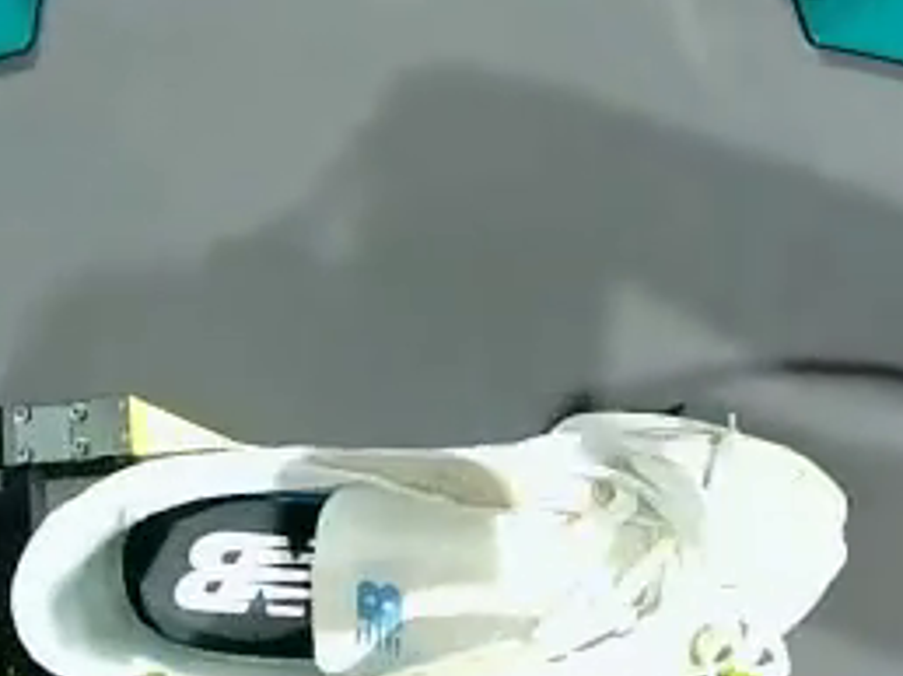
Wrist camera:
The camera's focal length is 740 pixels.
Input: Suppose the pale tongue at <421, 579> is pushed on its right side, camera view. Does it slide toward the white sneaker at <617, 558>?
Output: no
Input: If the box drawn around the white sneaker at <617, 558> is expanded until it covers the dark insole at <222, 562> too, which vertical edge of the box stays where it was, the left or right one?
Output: right
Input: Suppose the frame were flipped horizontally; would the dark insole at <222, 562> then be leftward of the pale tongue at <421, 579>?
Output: no
